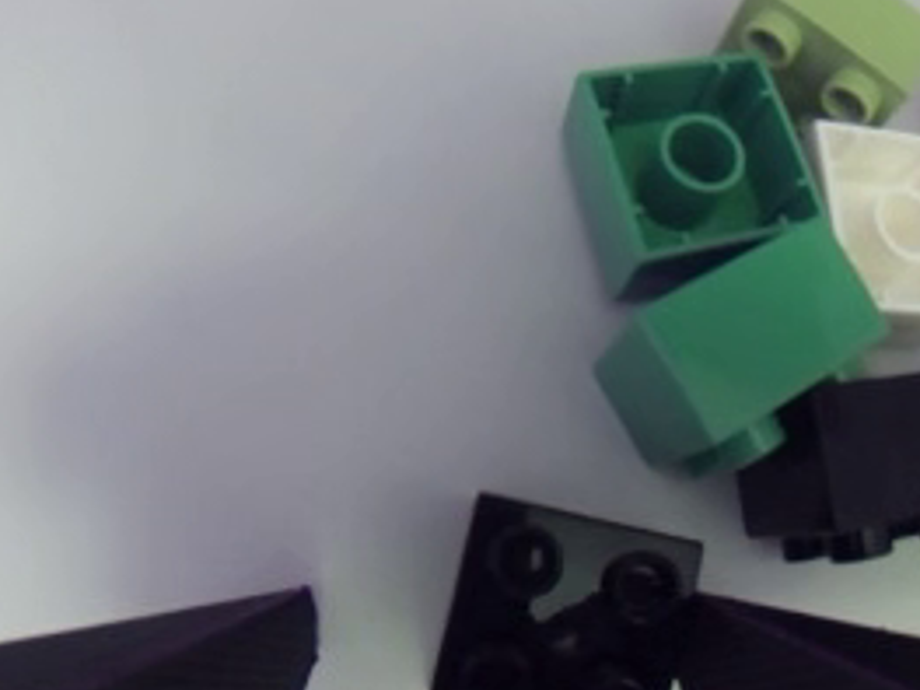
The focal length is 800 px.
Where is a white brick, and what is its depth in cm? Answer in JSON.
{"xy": [904, 211], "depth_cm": 11.4}
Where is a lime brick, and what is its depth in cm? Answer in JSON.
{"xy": [837, 22], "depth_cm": 10.8}
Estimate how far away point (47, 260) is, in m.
0.124
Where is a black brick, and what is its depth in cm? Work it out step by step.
Position in the image: (564, 628)
Endpoints: (448, 604), (676, 658)
Span in the image = √((676 − 448)² + (658 − 604)²) = 234 px
True span ≈ 3.1 cm
Distance from the camera = focal length × true span / span in the image = 800 × 3.1 / 234 = 10.6 cm
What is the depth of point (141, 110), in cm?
13.0
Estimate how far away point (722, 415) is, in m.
0.095
